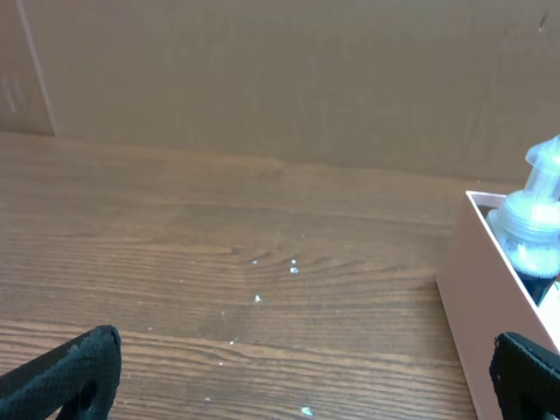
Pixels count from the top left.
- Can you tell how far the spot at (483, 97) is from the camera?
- ~534 millimeters
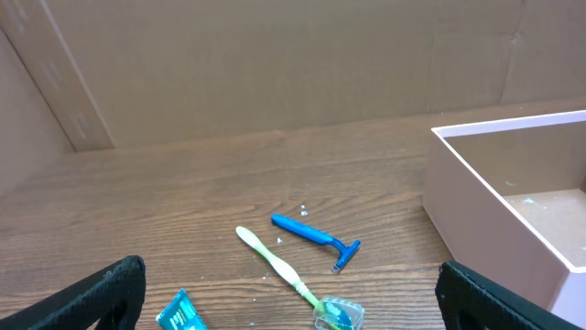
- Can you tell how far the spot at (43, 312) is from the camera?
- ~60 millimeters
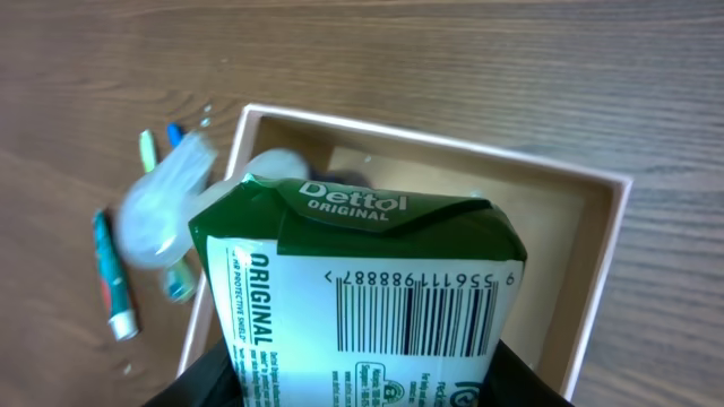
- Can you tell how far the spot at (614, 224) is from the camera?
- ~135 millimeters
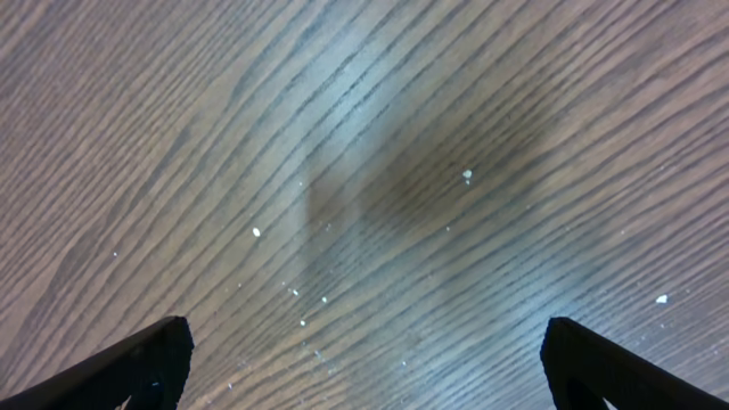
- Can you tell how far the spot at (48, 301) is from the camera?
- ~231 millimeters
